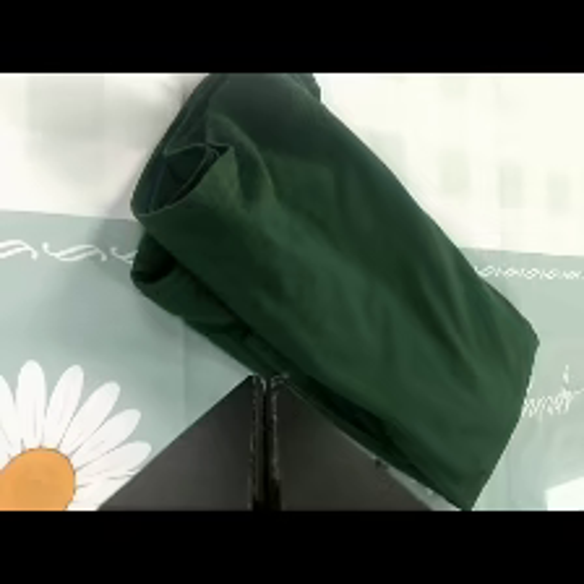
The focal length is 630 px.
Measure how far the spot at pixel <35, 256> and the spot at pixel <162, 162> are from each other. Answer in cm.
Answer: 8.2
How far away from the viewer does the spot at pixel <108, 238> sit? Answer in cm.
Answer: 32.5
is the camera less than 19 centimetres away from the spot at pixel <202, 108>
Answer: No
